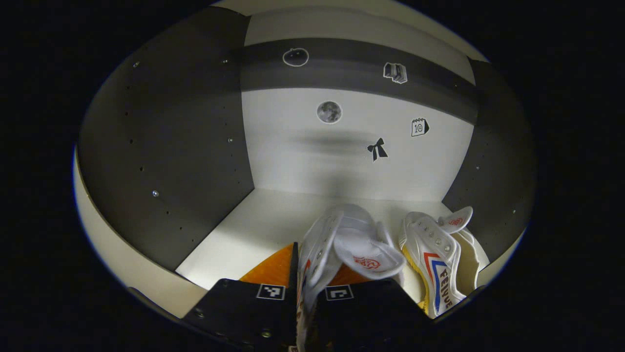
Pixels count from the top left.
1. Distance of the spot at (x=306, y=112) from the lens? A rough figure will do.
About 21 cm.
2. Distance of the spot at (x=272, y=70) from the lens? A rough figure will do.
About 17 cm.
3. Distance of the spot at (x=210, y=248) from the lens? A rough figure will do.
About 15 cm.
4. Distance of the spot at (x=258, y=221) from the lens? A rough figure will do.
About 22 cm.
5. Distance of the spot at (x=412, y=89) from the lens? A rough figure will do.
About 16 cm.
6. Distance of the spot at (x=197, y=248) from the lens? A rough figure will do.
About 14 cm.
